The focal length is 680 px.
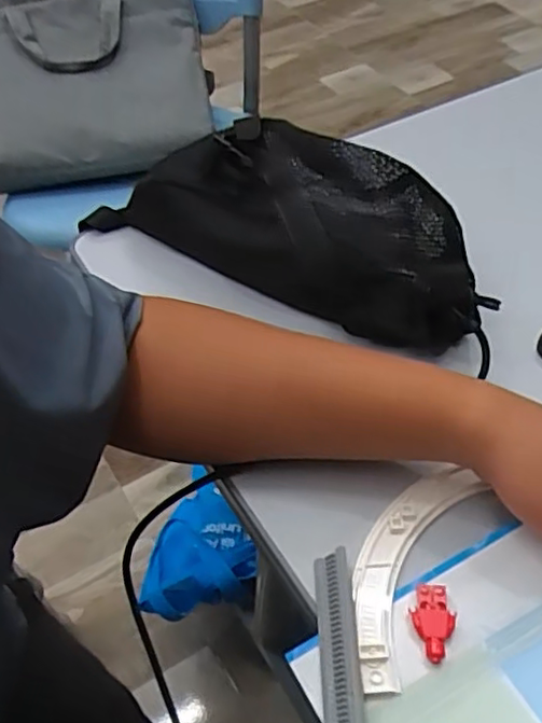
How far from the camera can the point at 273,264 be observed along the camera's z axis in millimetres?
481

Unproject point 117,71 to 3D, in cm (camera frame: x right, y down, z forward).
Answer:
(-22.4, -42.1, 100.4)

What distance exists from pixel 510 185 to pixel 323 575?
561 millimetres

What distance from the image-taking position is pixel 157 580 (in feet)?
2.720

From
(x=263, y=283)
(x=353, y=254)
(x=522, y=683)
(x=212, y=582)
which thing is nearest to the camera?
(x=522, y=683)

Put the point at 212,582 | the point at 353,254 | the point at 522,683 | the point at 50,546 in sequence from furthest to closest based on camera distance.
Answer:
the point at 50,546
the point at 212,582
the point at 353,254
the point at 522,683

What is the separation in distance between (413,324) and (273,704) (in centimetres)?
65.8

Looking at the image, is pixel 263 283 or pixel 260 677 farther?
pixel 260 677

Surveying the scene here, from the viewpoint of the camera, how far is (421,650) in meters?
0.350

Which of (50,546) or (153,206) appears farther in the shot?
(50,546)

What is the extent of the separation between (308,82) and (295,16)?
366mm

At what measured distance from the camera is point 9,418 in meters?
0.278

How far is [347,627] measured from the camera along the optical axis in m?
0.343

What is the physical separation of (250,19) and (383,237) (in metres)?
0.745

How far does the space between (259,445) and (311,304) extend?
0.135 metres

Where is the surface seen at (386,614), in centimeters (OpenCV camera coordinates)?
(6.2, 13.7, 35.9)

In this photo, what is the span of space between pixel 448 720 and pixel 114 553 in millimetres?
761

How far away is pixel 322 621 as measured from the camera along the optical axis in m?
0.356

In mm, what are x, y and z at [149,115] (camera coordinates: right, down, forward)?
(-177, -354, 995)

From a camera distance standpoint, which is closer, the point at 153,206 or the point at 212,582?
the point at 153,206

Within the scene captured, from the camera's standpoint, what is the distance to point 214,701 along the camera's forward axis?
90.4cm

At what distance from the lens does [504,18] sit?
2085mm

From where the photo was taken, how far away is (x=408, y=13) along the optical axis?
2.088 metres
